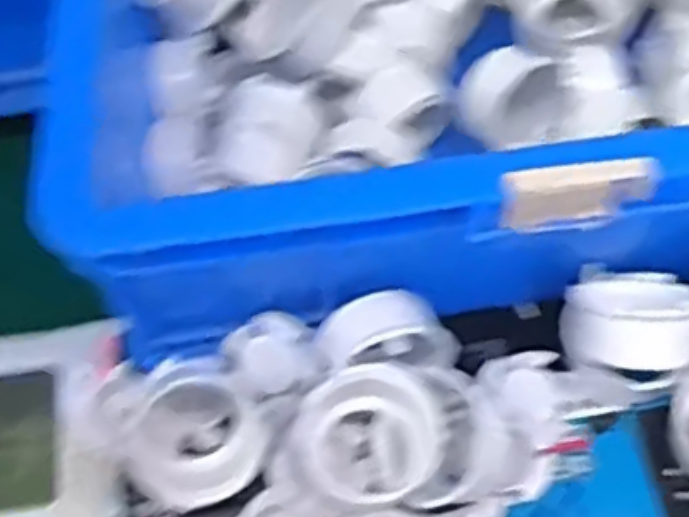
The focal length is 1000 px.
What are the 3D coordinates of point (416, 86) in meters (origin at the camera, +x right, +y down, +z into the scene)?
(0.035, -0.082, 0.476)

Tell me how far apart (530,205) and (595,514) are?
0.142 meters

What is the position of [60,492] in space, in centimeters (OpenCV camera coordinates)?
(-12.2, 10.1, 43.6)

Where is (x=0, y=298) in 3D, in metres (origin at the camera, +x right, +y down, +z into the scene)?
(-0.269, 0.031, 0.790)

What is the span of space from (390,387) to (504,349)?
0.070m

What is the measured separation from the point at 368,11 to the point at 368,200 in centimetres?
17.1

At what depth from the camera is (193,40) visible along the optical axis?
0.500 meters

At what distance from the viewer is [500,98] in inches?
18.79

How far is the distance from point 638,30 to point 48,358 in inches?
13.27

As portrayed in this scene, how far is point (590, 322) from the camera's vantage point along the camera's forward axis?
1.377ft

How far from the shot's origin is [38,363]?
46.9 cm

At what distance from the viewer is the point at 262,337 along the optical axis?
0.434m

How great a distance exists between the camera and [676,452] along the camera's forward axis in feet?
1.367

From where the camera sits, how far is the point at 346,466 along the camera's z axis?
0.411 metres

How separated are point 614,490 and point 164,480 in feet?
0.621

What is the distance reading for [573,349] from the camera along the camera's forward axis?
425 millimetres

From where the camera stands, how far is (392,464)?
413 mm
